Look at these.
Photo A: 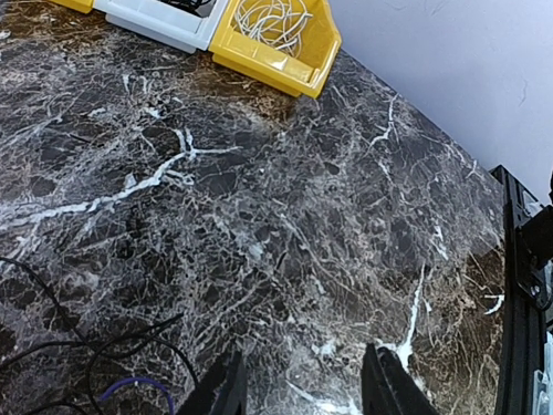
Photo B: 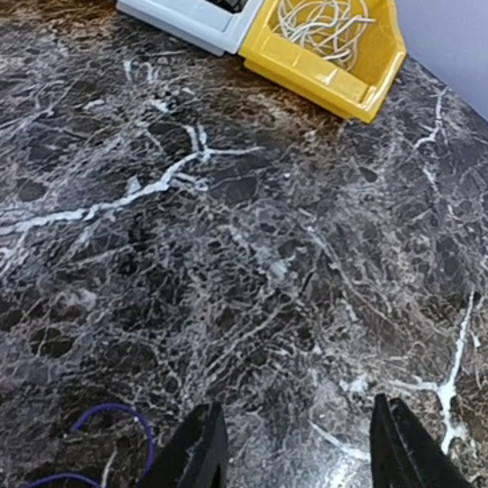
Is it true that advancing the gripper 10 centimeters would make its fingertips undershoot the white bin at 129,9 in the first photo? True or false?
true
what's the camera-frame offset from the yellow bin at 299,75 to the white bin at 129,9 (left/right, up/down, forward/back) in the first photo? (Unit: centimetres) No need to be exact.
left by 16 centimeters, up by 5 centimeters, back by 6 centimeters
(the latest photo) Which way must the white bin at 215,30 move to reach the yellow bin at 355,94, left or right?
right
